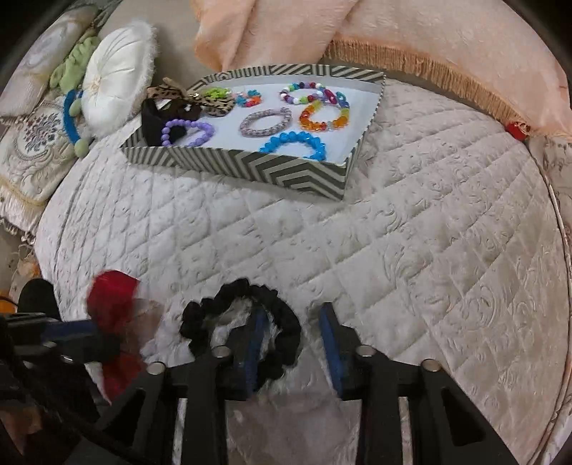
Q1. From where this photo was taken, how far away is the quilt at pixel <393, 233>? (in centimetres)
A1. 14.0 cm

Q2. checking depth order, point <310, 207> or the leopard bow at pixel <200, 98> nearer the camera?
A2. Point <310, 207>

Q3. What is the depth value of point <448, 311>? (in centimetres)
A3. 10.8 cm

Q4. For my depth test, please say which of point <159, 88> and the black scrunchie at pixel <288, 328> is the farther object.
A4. Point <159, 88>

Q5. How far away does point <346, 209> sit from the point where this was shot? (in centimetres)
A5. 15.4 cm

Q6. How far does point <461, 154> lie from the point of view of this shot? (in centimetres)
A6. 16.4 cm

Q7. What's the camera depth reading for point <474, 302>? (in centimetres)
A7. 10.5 cm

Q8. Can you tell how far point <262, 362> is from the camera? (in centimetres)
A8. 10.8 cm

